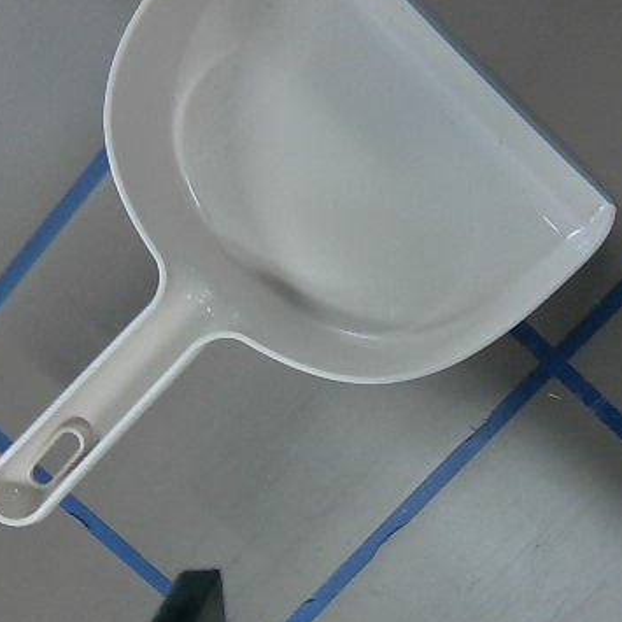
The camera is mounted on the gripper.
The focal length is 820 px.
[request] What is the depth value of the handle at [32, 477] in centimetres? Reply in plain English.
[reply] Somewhere near 35.8 centimeters.
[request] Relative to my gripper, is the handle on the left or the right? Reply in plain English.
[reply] The handle? left.
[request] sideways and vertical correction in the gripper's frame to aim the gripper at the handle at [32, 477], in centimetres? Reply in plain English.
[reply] You'd move 18.1 centimeters left and 4.7 centimeters down.
